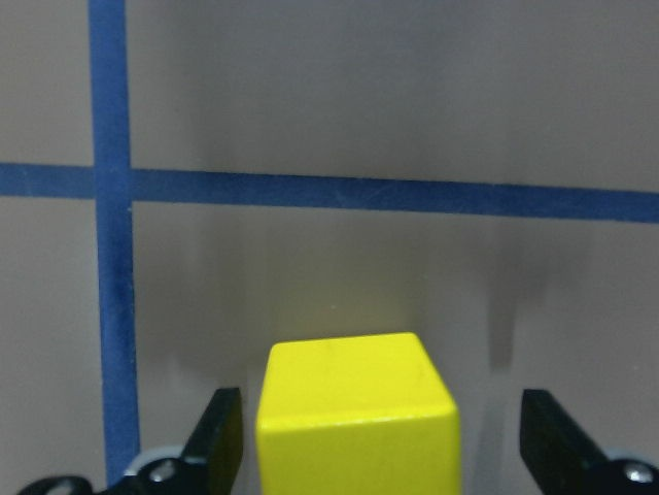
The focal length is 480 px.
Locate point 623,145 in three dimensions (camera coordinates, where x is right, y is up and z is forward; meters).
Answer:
(0.093, 0.033, 0.157)

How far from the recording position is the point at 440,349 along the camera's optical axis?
0.166m

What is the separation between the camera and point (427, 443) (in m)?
0.112

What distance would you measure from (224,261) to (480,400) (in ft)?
0.335

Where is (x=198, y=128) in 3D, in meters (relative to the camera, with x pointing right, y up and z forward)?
(-0.044, 0.037, 0.153)

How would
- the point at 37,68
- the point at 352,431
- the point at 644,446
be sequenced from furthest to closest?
the point at 644,446 > the point at 37,68 > the point at 352,431

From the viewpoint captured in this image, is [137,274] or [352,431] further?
[137,274]

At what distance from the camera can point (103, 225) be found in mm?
153

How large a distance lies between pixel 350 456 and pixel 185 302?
79mm

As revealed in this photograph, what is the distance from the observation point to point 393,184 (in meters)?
0.156

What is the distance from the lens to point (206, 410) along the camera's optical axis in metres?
0.126

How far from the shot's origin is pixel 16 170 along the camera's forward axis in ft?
0.499

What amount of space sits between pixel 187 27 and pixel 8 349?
12.3 centimetres

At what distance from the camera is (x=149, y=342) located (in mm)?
162

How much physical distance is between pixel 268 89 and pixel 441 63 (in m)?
0.055

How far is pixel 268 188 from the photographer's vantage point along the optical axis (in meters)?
0.154

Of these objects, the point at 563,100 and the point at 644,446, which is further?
the point at 644,446

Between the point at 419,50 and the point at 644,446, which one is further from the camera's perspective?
the point at 644,446

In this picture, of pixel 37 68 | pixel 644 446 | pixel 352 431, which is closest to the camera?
pixel 352 431

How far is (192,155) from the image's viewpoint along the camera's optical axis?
15.4 cm

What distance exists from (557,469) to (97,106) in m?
0.162

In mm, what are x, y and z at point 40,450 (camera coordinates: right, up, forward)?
(-106, -73, 171)

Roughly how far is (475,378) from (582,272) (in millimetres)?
52
